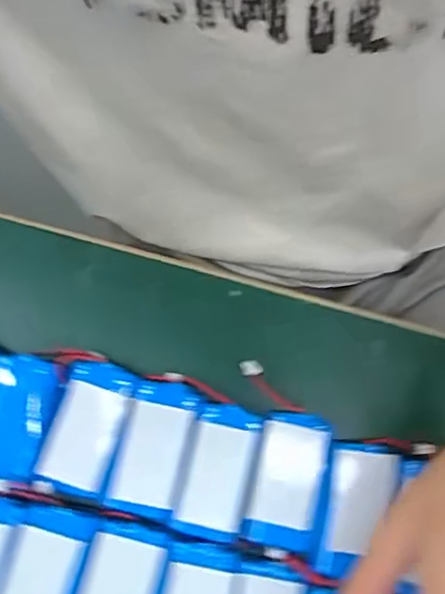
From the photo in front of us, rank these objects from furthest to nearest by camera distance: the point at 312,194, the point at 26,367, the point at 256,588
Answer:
the point at 312,194
the point at 26,367
the point at 256,588

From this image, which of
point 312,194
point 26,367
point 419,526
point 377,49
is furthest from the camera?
point 312,194

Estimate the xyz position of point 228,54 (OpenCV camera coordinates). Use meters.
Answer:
(0.004, -0.116, 0.274)

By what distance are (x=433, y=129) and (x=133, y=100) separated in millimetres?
168

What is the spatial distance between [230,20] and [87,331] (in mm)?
189

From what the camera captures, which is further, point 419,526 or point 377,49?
point 377,49

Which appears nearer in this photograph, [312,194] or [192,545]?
[192,545]

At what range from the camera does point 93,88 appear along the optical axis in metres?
0.331

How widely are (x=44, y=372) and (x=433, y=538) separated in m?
0.216

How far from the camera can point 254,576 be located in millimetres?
291

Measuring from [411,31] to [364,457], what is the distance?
0.684ft

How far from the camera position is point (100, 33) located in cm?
28.7

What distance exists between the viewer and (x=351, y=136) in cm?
30.8

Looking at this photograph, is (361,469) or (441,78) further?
(361,469)

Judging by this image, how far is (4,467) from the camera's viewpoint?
313 mm

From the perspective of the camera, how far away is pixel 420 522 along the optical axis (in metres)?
0.225

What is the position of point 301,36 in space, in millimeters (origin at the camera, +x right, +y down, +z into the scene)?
(35, -114, 248)

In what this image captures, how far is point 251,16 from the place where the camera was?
0.249 metres

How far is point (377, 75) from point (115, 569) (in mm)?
274

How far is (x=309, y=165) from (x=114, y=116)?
12.0 centimetres

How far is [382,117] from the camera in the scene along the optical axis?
0.936ft

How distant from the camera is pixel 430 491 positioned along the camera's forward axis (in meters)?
0.230

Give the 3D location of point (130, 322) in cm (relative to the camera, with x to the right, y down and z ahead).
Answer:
(-5.4, 1.5, 35.5)
